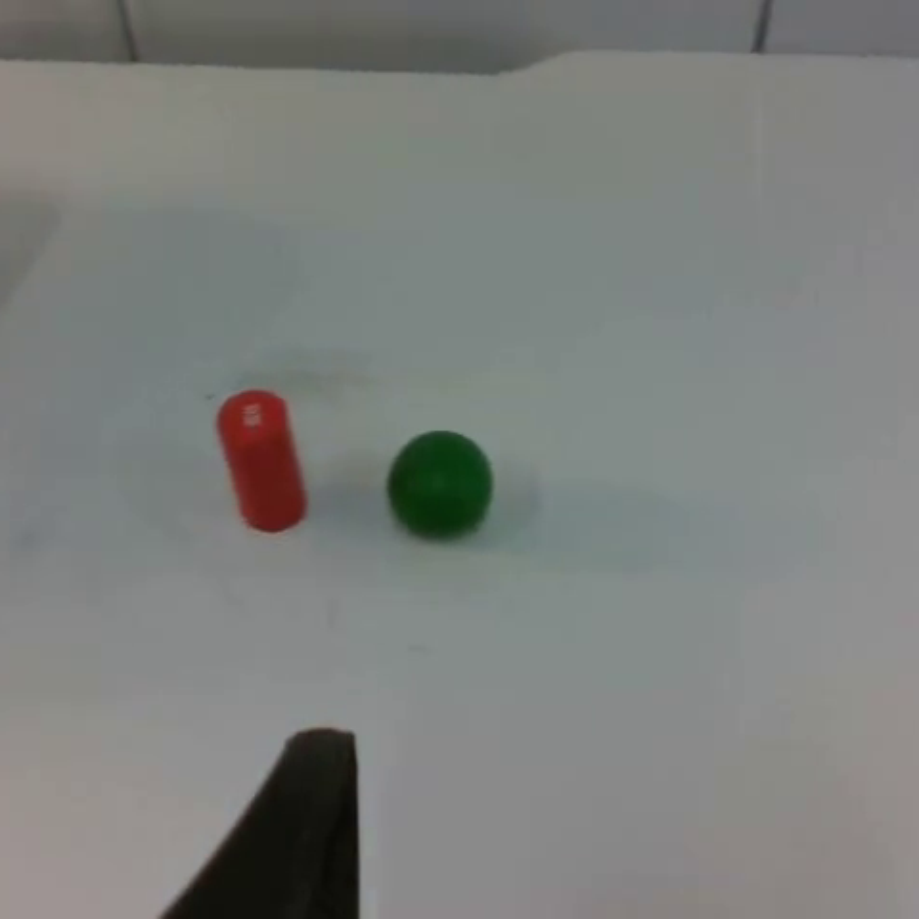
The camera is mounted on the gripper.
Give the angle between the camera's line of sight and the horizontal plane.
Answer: ~48 degrees
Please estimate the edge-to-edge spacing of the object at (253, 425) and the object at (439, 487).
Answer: ~1.4 inches
